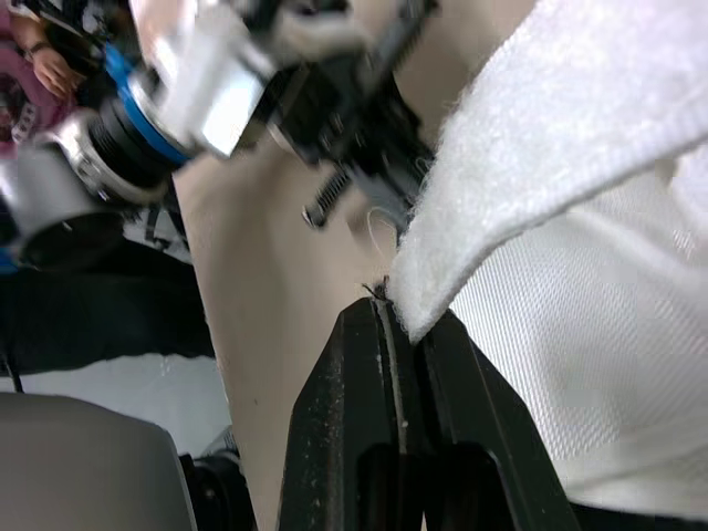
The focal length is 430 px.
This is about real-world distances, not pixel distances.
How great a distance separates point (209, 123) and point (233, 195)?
20.6 centimetres

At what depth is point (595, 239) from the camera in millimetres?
175

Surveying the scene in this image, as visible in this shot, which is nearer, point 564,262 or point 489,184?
point 489,184

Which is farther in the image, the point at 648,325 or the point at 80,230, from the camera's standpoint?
the point at 80,230

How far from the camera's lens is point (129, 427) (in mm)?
321

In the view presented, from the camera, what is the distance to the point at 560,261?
0.181m

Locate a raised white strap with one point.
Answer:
[530,143]

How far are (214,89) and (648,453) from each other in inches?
7.77

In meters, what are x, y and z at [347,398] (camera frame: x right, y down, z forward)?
(-0.001, 0.019, 0.061)

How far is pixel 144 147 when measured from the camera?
242 mm

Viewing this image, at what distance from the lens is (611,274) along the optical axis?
0.171 m

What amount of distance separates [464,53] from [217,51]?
149 mm

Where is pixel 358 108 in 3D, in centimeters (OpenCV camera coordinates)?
(0.1, -6.5, 17.7)

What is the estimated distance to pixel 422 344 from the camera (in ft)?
0.227

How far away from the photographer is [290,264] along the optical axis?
0.298 metres

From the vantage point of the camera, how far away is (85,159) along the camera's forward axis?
243mm

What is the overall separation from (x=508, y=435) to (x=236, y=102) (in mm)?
130

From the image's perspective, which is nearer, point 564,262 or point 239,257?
point 564,262
